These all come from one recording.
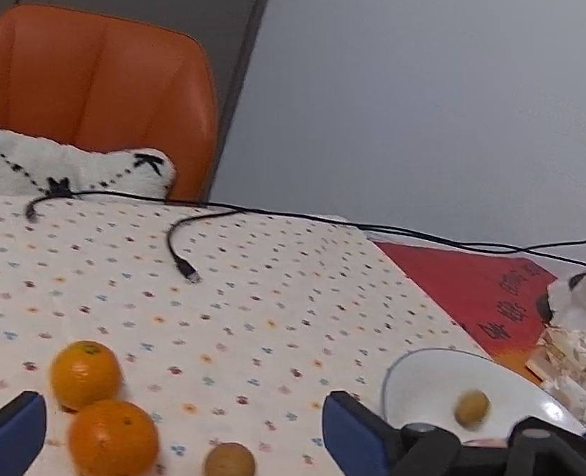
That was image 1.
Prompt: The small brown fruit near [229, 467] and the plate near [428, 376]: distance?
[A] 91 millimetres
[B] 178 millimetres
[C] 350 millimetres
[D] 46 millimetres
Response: B

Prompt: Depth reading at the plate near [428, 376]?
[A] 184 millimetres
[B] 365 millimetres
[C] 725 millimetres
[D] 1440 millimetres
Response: B

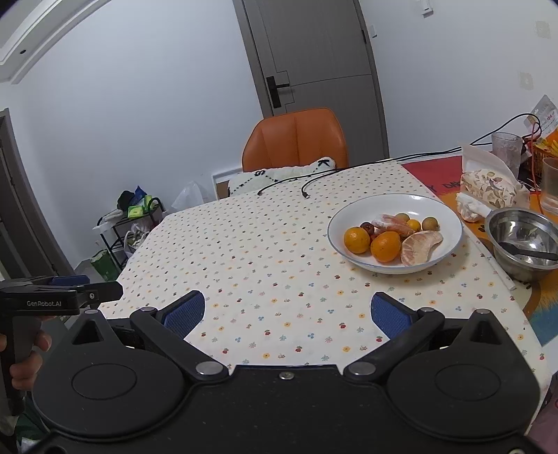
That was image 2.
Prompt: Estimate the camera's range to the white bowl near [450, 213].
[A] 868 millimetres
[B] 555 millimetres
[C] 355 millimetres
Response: C

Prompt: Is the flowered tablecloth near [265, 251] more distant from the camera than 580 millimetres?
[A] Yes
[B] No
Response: B

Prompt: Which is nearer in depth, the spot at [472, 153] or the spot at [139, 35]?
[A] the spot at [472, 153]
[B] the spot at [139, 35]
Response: A

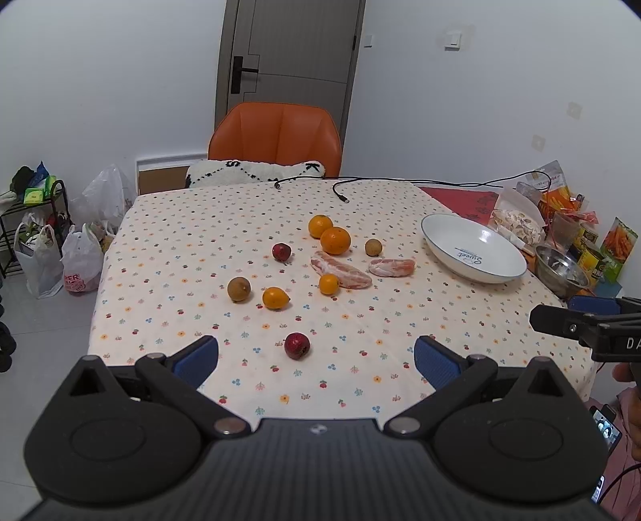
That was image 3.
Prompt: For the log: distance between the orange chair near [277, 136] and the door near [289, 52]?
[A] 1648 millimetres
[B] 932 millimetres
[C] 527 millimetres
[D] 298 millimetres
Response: B

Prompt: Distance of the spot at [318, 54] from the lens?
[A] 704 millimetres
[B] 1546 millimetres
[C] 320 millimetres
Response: B

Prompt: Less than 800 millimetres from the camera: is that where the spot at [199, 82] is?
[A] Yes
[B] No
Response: B

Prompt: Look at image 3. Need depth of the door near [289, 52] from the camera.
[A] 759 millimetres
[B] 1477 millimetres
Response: B

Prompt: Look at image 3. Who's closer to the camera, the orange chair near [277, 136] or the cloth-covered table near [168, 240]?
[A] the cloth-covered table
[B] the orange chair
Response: A

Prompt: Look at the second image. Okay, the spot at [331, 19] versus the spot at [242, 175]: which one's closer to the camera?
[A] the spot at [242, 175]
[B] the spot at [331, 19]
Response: A

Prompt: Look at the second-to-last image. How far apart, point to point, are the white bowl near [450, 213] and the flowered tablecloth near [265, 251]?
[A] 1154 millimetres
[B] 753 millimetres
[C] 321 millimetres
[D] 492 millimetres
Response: C

